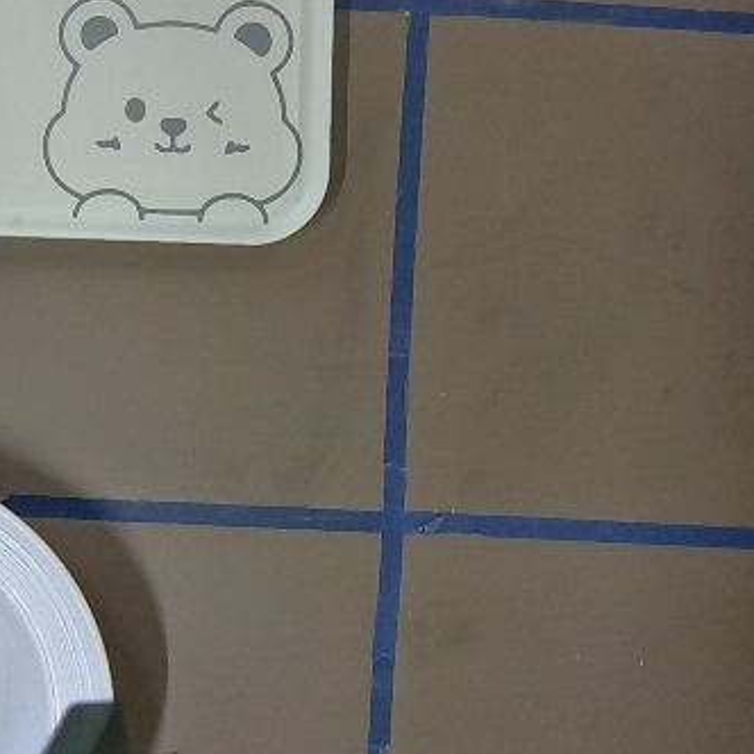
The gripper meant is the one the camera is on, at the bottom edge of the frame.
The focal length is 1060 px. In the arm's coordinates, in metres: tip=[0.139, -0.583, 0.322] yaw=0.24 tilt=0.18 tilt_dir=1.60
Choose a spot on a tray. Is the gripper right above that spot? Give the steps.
Tray: at (3, 14)
Where the gripper would land: (367, 513)
Offset right in the picture ~ -0.159 m
Offset up in the picture ~ 0.229 m
Picture right, in the arm's axes = (cos(yaw), sin(yaw)) = (cos(0.24), sin(0.24)) = (0.971, 0.238)
Picture up, in the arm's axes = (-sin(yaw), cos(yaw)) = (-0.238, 0.971)
Move = offset right * picture right + offset up * picture up = -0.159 * (0.971, 0.238) + 0.229 * (-0.238, 0.971) = (-0.209, 0.185) m
Target = tip + move = (0.139, -0.583) + (-0.209, 0.185) = (-0.070, -0.398) m
Length of the move = sqrt((-0.209)**2 + 0.185**2) = 0.279 m
Lined up (within 0.02 m)? 0.279 >= 0.02, so no
